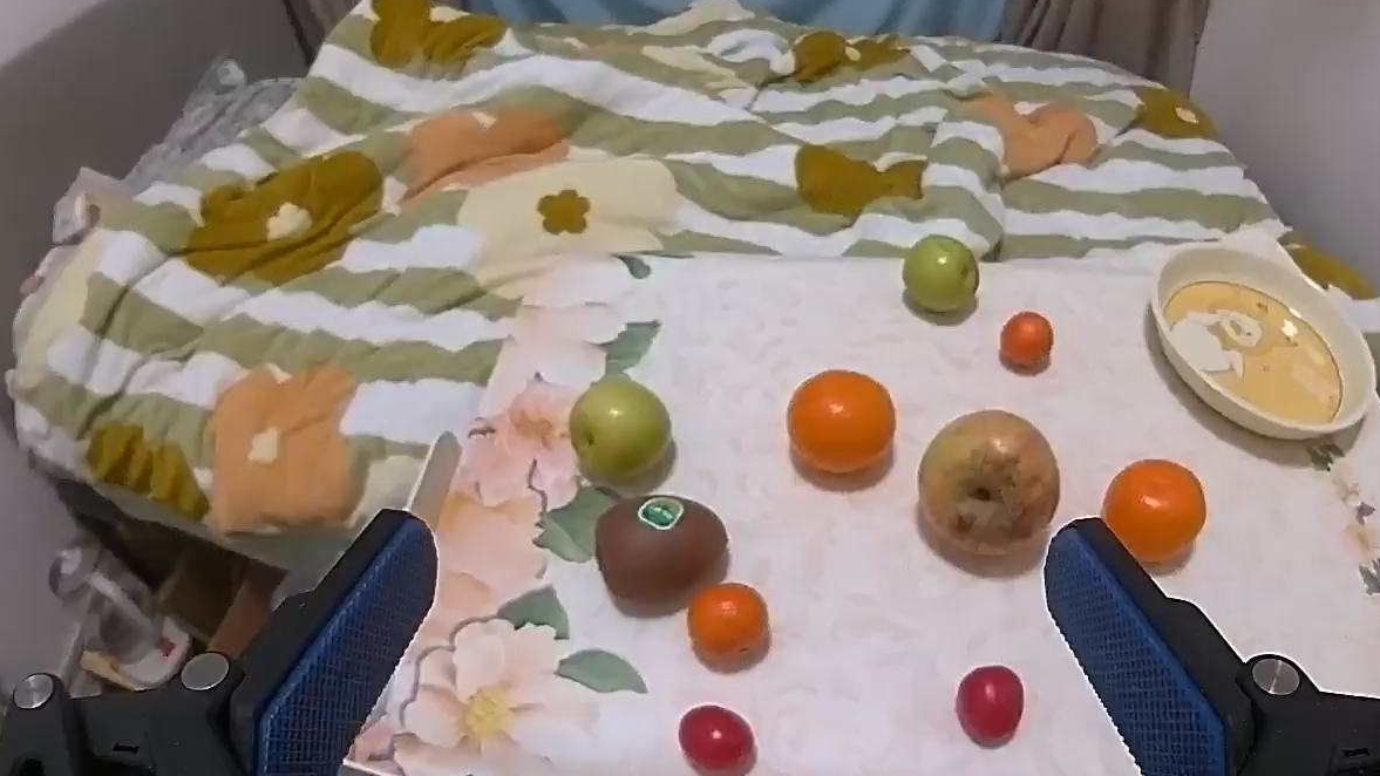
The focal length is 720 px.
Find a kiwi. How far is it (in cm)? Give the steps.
Position in the image: (659, 545)
Opposite edges: (598, 563), (728, 545)
Apparent size = √((728 - 598)² + (563 - 545)²) = 131 px
Physical size ≈ 6.3 cm
Depth = focal length · physical size / apparent size = 720 · 6.3 / 131 = 34.6 cm
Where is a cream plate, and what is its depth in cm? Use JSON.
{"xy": [1184, 369], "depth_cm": 41.3}
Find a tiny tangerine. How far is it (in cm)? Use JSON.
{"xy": [1026, 340], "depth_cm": 43.4}
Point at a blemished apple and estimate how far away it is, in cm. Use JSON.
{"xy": [987, 487], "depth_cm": 32.3}
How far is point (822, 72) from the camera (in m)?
1.25
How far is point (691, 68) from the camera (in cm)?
115.4
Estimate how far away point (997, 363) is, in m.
0.45
